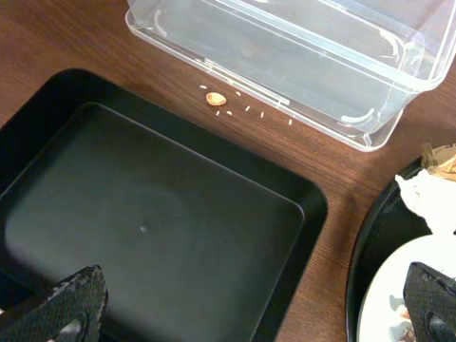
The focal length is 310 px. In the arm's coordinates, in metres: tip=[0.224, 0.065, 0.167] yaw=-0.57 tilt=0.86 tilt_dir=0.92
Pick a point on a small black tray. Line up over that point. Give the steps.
Small black tray: pixel (393, 226)
Where the gripper would land: (237, 293)
Gap right in the picture ~ 0.146 m
Gap up in the picture ~ 0.061 m
Picture right, in the arm's axes = (cos(yaw), sin(yaw)) = (cos(-0.57), sin(-0.57)) = (0.842, -0.540)
Picture up, in the arm's axes = (-sin(yaw), cos(yaw)) = (0.540, 0.842)
Move = gap right * picture right + gap up * picture up = 0.146 * (0.842, -0.540) + 0.061 * (0.540, 0.842) = (0.156, -0.027) m
Target = tip + move = (0.224, 0.065) + (0.156, -0.027) = (0.380, 0.038) m
Distance to move = sqrt(0.156**2 + (-0.027)**2) = 0.158 m
Lined up already (within 0.02 m)? 0.158 >= 0.02, so no
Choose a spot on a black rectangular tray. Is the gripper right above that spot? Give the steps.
Black rectangular tray: pixel (102, 184)
Where the gripper would land: (237, 293)
Gap right in the picture ~ -0.127 m
Gap up in the picture ~ 0.090 m
Picture right, in the arm's axes = (cos(yaw), sin(yaw)) = (cos(-0.57), sin(-0.57)) = (0.842, -0.540)
Picture up, in the arm's axes = (-sin(yaw), cos(yaw)) = (0.540, 0.842)
Move = gap right * picture right + gap up * picture up = -0.127 * (0.842, -0.540) + 0.090 * (0.540, 0.842) = (-0.058, 0.144) m
Target = tip + move = (0.224, 0.065) + (-0.058, 0.144) = (0.166, 0.209) m
Distance to move = sqrt((-0.058)**2 + 0.144**2) = 0.155 m
Lined up (within 0.02 m)? 0.155 >= 0.02, so no
